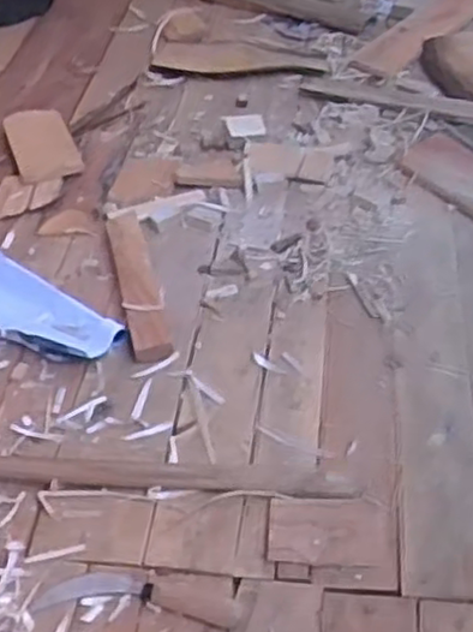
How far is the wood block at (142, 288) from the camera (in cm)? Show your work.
Opposite edges: (124, 214), (155, 361)
Real size: about 20.7 cm
Size in pixels = sqrt((155 - 124)^2 + (361 - 214)^2) = 150 px
Focal length: about 830 px
Depth = focal length * real size / size in pixels = 830 * 20.7 / 150 = 114.5 cm
